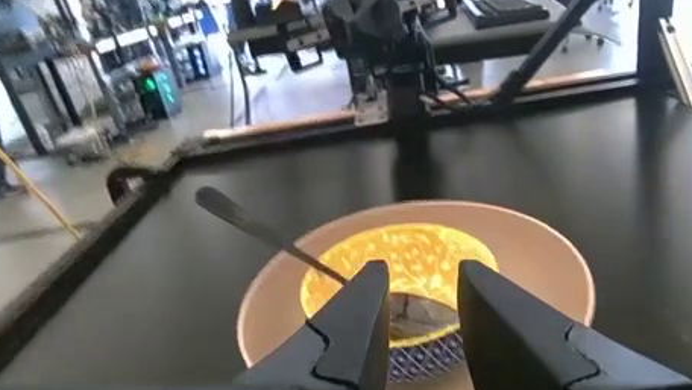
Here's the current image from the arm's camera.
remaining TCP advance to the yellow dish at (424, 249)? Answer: about 0.211 m
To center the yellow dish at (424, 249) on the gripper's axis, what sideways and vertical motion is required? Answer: 0.018 m right, 0.093 m down
